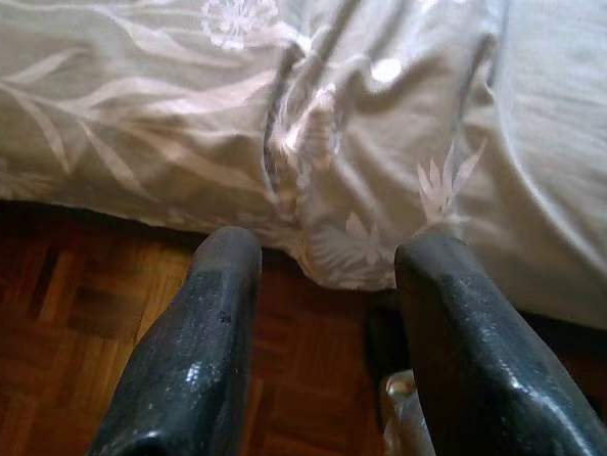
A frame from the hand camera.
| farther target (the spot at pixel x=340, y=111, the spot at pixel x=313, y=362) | The spot at pixel x=313, y=362 |
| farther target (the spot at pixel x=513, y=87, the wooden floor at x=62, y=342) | The wooden floor at x=62, y=342 |
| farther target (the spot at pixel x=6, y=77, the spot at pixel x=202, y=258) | The spot at pixel x=6, y=77 |
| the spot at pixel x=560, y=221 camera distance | 280 mm |
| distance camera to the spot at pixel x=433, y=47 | 287 mm |
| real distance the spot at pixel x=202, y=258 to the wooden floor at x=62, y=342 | 804 mm |
